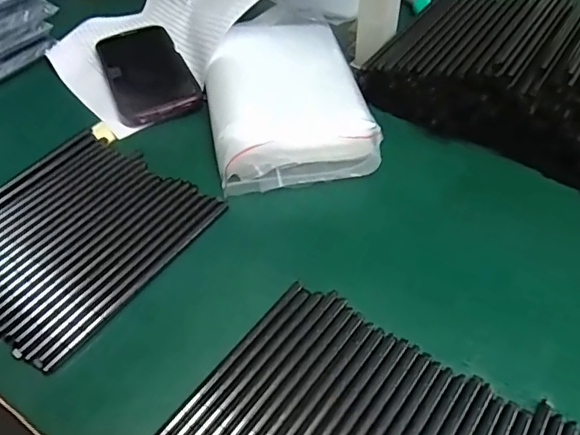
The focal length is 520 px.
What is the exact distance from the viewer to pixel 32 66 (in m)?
0.574

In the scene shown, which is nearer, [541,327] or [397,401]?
[397,401]

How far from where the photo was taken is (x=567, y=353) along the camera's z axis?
333mm

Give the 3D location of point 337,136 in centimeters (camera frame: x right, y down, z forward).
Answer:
(4.0, -6.7, 42.9)

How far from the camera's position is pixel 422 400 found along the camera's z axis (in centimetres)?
30.6

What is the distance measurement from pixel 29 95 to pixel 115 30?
0.124m

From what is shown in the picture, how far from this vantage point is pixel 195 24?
59.9 centimetres

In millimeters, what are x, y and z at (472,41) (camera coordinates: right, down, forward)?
(171, -165, 483)

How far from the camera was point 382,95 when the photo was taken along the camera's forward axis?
48.5 centimetres

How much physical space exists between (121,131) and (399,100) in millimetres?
265

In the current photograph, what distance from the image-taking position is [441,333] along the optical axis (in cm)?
34.2

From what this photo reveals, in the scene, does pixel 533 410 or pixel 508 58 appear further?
pixel 508 58

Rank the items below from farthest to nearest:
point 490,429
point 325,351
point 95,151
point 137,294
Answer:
1. point 95,151
2. point 137,294
3. point 325,351
4. point 490,429

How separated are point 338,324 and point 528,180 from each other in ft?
0.742

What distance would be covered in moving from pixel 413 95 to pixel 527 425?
292 millimetres

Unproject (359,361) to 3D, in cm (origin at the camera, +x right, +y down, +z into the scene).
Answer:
(4.3, 9.0, 32.3)

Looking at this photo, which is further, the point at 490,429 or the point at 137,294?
the point at 137,294

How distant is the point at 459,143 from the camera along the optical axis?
0.474 m

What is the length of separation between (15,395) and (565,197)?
432 millimetres

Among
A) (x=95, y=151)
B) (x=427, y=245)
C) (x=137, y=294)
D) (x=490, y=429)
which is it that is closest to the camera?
(x=490, y=429)

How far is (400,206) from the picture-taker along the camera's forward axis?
423 mm

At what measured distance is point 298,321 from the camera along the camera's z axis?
343 mm

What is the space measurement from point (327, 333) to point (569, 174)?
24.5 centimetres
